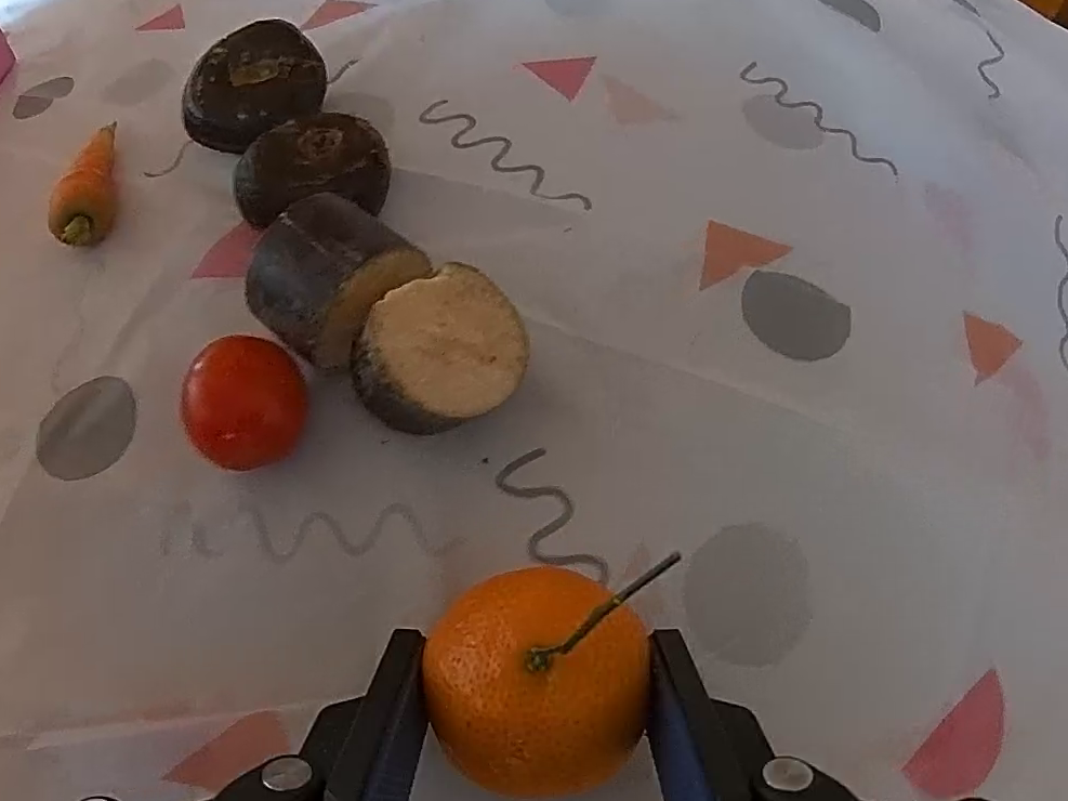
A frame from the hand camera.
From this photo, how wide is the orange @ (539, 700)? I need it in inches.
1.5 in
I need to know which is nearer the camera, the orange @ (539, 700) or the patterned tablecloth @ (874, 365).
the orange
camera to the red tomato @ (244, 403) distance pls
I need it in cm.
12.7 cm
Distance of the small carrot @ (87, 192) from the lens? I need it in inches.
6.1 in
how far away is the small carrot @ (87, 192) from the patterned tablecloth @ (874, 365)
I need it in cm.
23.4 cm
